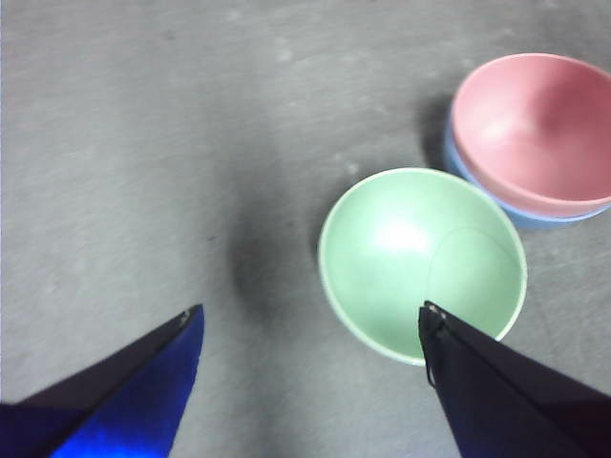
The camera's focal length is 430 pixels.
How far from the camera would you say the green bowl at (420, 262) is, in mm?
385 millimetres
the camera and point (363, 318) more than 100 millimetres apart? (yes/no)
Yes
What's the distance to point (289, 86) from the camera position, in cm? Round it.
47 centimetres
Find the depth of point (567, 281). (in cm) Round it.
39 centimetres
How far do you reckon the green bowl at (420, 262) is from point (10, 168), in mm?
410 millimetres
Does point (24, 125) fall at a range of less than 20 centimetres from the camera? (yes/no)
No
